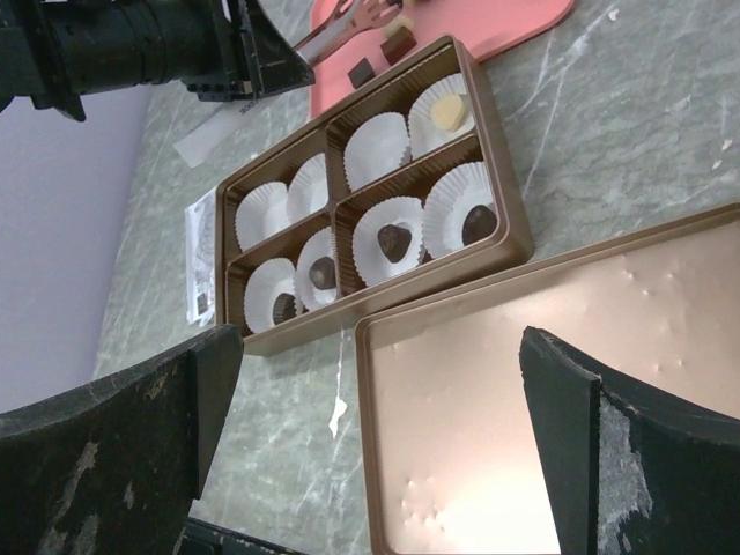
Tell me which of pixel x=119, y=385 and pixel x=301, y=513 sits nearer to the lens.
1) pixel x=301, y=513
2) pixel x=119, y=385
2)
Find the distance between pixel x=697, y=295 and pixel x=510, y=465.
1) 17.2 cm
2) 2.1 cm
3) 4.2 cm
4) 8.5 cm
1)
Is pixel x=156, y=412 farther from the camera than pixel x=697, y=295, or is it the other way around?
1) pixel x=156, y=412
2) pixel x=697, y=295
2)
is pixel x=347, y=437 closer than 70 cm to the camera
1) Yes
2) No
1)
